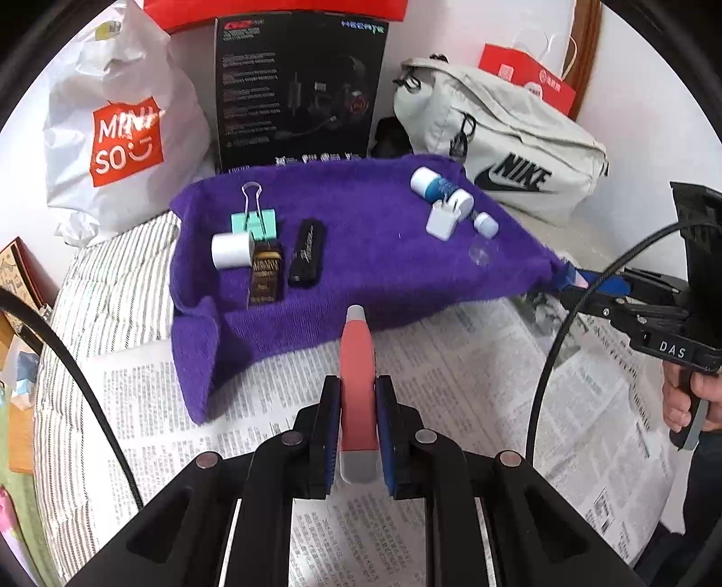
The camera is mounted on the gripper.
The z-distance from the camera to the spot at column 573, row 281 is 6.3 inches.
Comparing the spot at column 436, row 97 with the spot at column 368, row 511, the object at greater depth is the spot at column 436, row 97.
Given the spot at column 329, row 102 and the spot at column 229, row 322, the farther one from the lens is the spot at column 329, row 102.
